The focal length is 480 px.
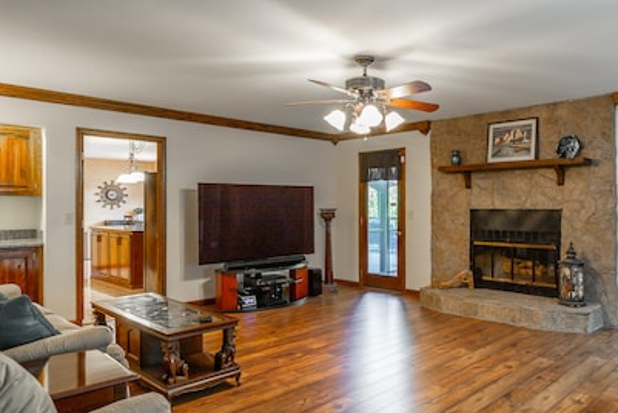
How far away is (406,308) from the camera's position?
5.87m

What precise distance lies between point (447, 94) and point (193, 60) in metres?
2.56

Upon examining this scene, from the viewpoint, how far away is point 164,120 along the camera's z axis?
629 cm

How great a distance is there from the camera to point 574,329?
450 centimetres

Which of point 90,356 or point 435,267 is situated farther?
point 435,267

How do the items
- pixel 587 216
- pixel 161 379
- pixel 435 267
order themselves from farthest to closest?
pixel 435 267 > pixel 587 216 > pixel 161 379

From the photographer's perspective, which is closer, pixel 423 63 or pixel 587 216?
pixel 423 63

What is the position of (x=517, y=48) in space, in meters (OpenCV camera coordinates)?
(1.58, -1.20, 3.53)

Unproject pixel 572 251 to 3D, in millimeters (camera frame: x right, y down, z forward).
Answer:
(2858, 490, 4869)

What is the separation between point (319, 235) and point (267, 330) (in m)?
2.97

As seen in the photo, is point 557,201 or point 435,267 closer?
point 557,201

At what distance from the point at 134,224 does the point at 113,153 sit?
90.8 inches

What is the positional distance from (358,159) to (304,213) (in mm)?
1303

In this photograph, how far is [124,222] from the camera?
10.5 meters

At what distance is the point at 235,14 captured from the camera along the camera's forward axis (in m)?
3.16

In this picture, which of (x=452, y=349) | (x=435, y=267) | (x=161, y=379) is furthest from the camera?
(x=435, y=267)

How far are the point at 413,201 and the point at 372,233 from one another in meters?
0.97

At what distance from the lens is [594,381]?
3.23 metres

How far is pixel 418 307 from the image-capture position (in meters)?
5.93

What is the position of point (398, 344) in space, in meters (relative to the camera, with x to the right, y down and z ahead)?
(0.84, 1.28, 4.35)

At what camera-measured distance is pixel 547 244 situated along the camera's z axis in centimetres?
532

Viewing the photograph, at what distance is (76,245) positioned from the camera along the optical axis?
5.63m

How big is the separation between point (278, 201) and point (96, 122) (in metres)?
2.34
